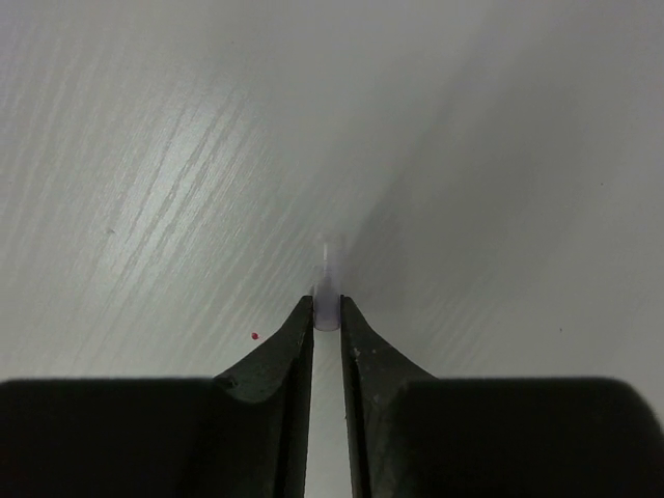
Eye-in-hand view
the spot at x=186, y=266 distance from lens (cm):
14.9
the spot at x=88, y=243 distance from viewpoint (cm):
14.7
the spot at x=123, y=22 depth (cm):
12.8
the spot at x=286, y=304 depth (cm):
15.4
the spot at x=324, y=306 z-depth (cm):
15.3
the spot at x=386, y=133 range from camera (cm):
13.8
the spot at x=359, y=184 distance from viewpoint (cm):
14.2
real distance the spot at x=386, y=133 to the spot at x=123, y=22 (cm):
9.2
